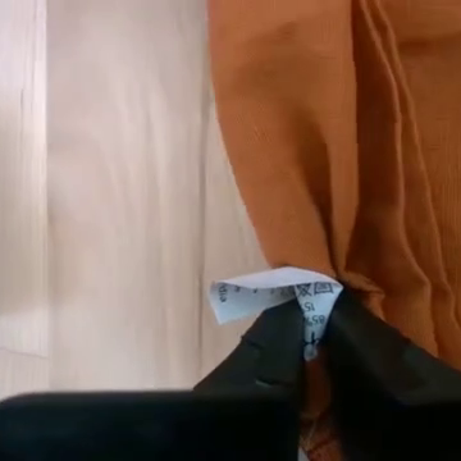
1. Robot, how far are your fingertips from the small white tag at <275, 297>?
1.9 cm.
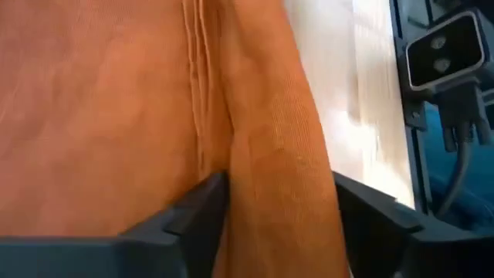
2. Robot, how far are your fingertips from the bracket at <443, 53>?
15.8 cm.
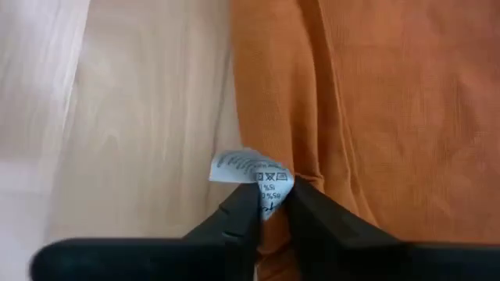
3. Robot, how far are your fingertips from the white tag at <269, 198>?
2.1 cm.
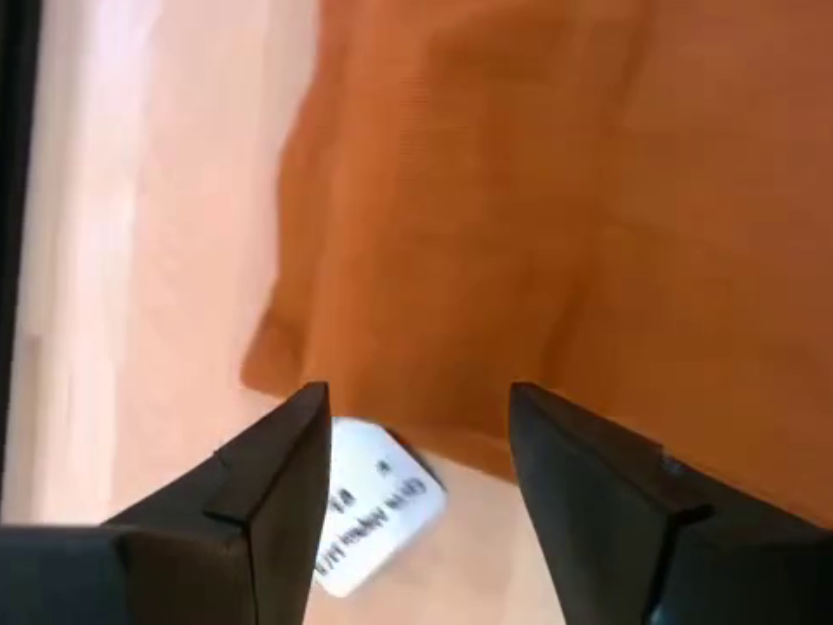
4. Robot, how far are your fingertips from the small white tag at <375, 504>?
5.3 cm.
